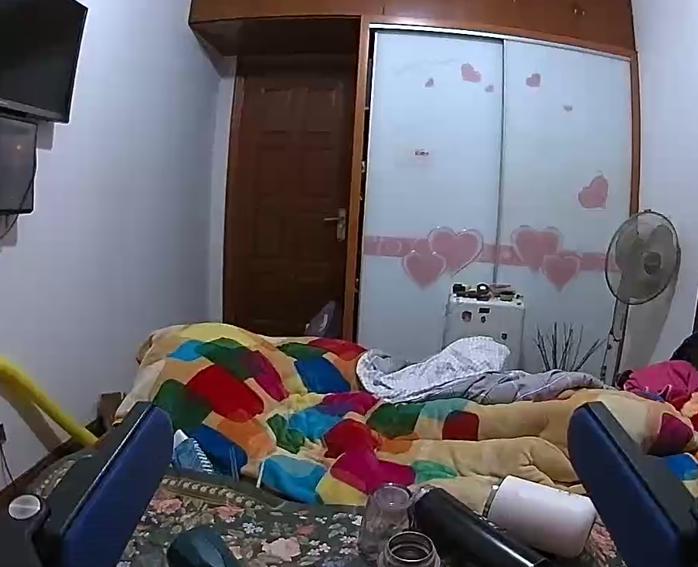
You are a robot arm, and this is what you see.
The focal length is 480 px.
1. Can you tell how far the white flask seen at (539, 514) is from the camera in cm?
50.2
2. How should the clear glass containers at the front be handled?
Gently, with a light, steady grip
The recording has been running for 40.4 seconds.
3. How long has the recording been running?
It has been running for 40.4 seconds.
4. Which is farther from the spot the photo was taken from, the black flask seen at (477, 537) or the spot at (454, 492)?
spot at (454, 492)
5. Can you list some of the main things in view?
Fan, door, wardrobe, quilt, flasks, glass jars
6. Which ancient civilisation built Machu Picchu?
The Inca
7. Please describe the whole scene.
This is a bedroom with a colourful patchwork-style quilt spread out in the middle and a few containers lying or standing on a floral cloth in front. Behind it are a brown door and a sliding wardrobe decorated with pink hearts. A standing fan is on the right, and dark screens are mounted on the left wall.
